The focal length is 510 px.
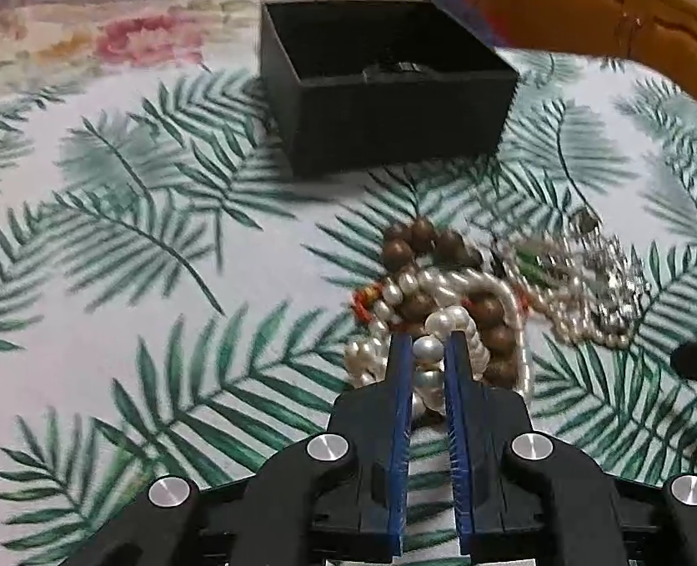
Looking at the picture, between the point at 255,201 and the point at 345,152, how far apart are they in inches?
2.12

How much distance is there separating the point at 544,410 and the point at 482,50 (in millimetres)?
218

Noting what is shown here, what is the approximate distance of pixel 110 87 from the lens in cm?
32.1

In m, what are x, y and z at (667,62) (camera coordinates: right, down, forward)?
(0.907, -0.622, 1.166)

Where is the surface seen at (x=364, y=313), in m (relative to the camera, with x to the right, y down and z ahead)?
(0.006, 0.012, 0.209)

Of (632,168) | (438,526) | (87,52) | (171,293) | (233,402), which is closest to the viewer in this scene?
(438,526)

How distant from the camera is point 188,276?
0.220 meters

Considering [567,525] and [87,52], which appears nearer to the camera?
[567,525]

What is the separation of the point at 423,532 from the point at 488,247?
143mm

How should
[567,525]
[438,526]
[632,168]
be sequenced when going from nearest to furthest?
1. [567,525]
2. [438,526]
3. [632,168]

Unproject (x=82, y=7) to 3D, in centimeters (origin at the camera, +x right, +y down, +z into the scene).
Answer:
(-76.0, -70.7, 111.8)

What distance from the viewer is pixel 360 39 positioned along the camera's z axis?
33.5cm

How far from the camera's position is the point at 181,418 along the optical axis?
0.177m

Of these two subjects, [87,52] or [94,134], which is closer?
[94,134]

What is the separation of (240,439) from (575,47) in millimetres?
1755

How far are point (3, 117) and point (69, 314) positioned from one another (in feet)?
0.653

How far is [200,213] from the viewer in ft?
0.810

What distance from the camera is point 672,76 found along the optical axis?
1.167m

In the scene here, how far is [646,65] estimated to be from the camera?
1.237 metres

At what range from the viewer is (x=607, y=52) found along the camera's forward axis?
136.6 cm

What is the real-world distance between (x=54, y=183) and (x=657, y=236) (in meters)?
0.349

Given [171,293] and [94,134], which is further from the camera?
[94,134]

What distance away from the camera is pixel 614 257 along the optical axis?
0.242m
